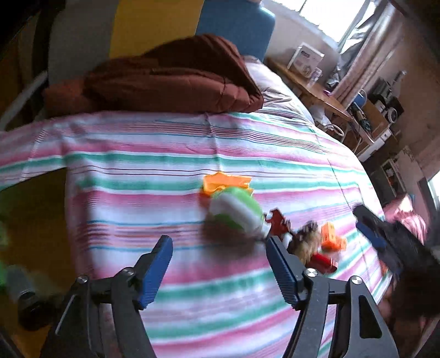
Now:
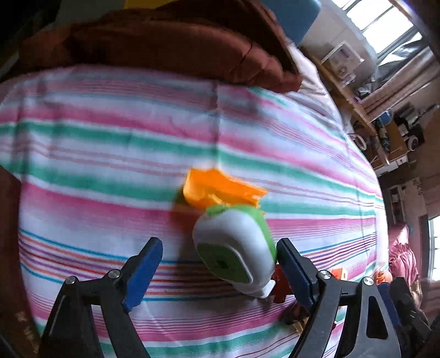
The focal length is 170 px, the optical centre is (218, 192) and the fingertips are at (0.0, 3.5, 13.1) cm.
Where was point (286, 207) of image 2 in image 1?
[270, 185]
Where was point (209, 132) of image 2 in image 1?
[210, 148]
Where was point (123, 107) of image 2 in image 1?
[153, 140]
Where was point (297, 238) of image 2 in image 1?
[282, 204]
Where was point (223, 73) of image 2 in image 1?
[210, 107]
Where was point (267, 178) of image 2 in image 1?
[253, 169]
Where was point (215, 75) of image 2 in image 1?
[205, 109]
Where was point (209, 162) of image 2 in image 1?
[214, 165]
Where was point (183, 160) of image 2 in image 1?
[200, 166]
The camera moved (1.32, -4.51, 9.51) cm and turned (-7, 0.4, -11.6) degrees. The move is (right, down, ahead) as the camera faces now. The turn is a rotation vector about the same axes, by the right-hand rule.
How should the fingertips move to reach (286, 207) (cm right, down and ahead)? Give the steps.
Match in image 1: (270, 185)
Lens distortion: small
With the camera's turn undone = (270, 185) rotated by (7, -0.4, 11.6) degrees = (272, 175)
Parallax in y = 175 − 207 = -32 px
Pixels from centre = 175 − 192 = -17 px
Depth = (focal length × move down − pixels from centre × move ahead) ÷ parallax = (170 × (-4.51) − (-17) × 9.51) ÷ (-32) = (-766.7 − (-161.67)) ÷ (-32) = -605.03 ÷ (-32) = 18.9 cm
Right of the camera ≈ 8.1 cm
Down from the camera ≈ 1.7 cm
Offset = (right, down, depth) − fingertips = (8.1, 1.7, 18.9) − (0.0, 3.5, 13.1) = (8.1, -1.8, 5.8) cm
If I closed now, would that point be between the fingertips? no
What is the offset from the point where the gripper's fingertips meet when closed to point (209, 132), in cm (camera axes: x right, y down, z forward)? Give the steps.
Match in image 1: (210, 148)
Lens distortion: too large to triangulate
Estimated depth ≈ 16.6 cm
Right of the camera ≈ -0.9 cm
Down from the camera ≈ -6.1 cm
Offset = (right, down, depth) − fingertips = (-0.9, -6.1, 16.6) − (0.0, 3.5, 13.1) = (-0.9, -9.6, 3.5) cm
If I closed now, would that point be between the fingertips? no
